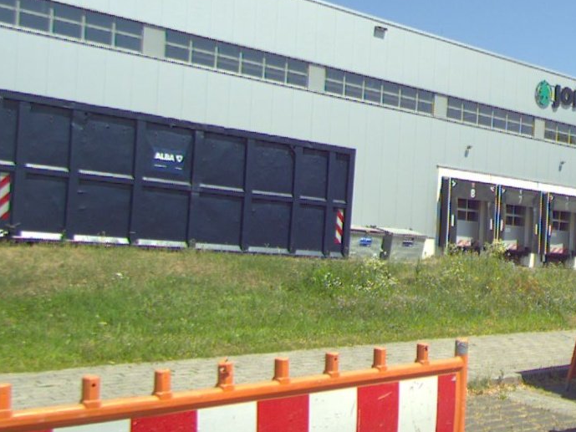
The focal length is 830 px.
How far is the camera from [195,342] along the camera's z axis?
960 centimetres

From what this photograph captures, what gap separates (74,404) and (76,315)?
434cm

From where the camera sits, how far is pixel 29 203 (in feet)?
48.3

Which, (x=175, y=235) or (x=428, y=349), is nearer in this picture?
(x=428, y=349)

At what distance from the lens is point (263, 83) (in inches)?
1448

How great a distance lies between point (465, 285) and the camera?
14.5m

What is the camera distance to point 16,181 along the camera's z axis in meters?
14.6

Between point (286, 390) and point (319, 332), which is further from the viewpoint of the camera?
point (319, 332)

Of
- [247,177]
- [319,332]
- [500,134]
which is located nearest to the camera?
[319,332]

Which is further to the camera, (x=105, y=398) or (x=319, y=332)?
(x=319, y=332)

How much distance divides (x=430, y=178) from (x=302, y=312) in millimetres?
30673

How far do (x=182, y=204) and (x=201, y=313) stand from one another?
4729 millimetres

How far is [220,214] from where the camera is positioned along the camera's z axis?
16.4m

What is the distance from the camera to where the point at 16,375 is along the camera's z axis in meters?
8.12

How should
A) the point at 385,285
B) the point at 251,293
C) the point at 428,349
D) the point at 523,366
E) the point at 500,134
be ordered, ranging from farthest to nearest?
1. the point at 500,134
2. the point at 385,285
3. the point at 251,293
4. the point at 428,349
5. the point at 523,366

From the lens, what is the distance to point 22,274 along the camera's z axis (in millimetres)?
12237

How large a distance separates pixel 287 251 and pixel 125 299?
18.6 ft

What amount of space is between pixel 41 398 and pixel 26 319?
3802 mm

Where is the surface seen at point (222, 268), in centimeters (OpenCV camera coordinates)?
(-100, 84, 1405)

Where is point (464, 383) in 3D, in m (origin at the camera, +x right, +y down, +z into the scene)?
(1.71, 1.57, 7.91)

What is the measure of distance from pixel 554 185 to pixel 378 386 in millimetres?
41504

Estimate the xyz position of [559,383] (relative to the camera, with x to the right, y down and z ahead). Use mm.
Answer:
(2793, 1671, 8189)

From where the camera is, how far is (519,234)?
148 feet
